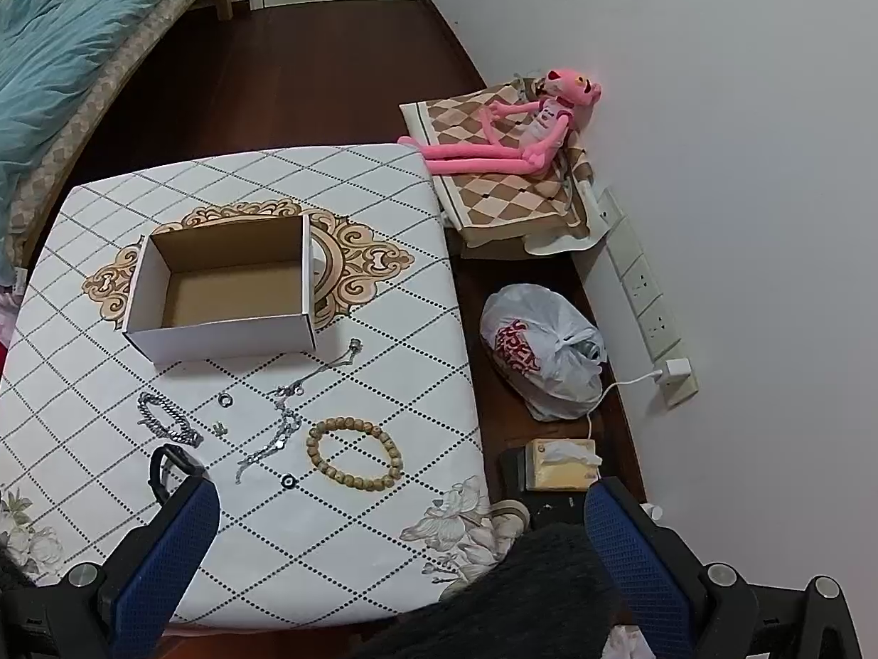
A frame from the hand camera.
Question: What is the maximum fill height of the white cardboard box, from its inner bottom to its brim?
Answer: About 70mm.

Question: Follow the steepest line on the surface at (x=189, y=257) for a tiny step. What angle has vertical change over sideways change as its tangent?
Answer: About 81°.

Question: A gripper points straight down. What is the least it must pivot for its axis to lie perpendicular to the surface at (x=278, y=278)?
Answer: About 1°.

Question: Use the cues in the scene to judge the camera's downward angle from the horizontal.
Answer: About 60°.

